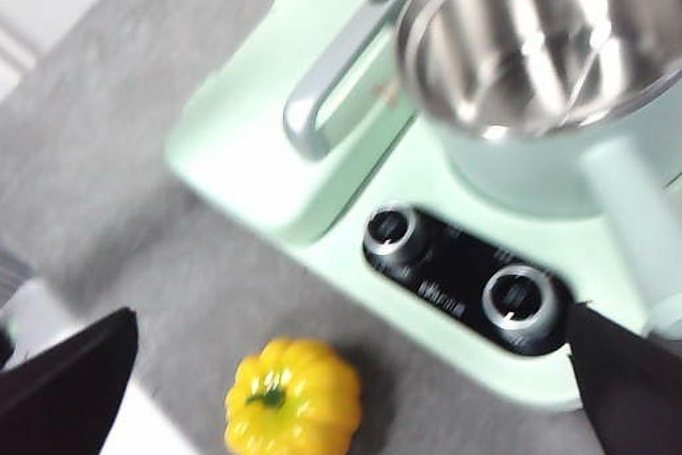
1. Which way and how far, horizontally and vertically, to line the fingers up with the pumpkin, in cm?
Left: 3.3 centimeters, then down: 17.4 centimeters.
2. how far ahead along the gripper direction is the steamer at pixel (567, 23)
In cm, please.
22.2 centimeters.
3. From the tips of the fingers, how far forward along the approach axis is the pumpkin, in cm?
16.9 centimeters.
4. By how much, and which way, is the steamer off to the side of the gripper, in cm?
Right: 11.4 centimeters.
